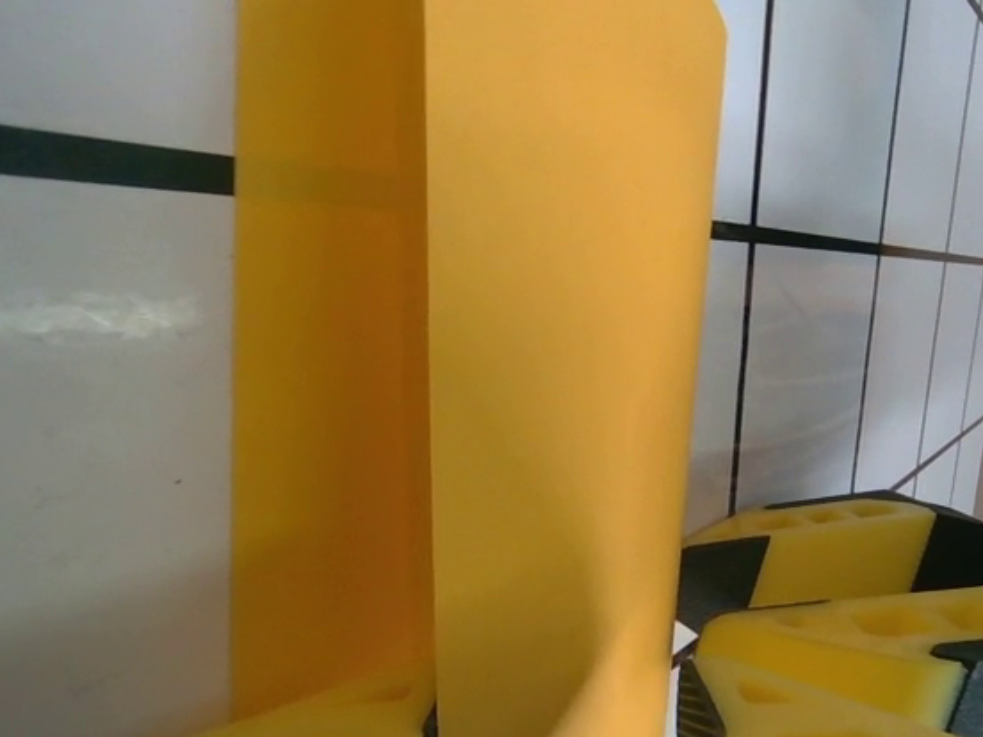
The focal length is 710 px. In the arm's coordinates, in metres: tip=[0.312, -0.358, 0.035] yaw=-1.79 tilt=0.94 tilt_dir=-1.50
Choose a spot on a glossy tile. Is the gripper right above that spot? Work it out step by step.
Glossy tile: pixel (809, 294)
Spot straight below the gripper: (525, 665)
Error right in the image ~ 0.133 m
Error up in the image ~ 0.047 m
Image right, in the arm's axes = (cos(yaw), sin(yaw)) = (cos(-1.79), sin(-1.79)) = (-0.217, -0.976)
Image up, in the arm's axes = (-sin(yaw), cos(yaw)) = (0.976, -0.217)
Move = error right * image right + error up * image up = 0.133 * (-0.217, -0.976) + 0.047 * (0.976, -0.217) = (0.017, -0.140) m
Goal = tip + move = (0.312, -0.358) + (0.017, -0.140) = (0.329, -0.498) m
Length of the move = sqrt(0.017**2 + (-0.140)**2) = 0.141 m
Lined up (within 0.02 m)? 0.141 >= 0.02, so no
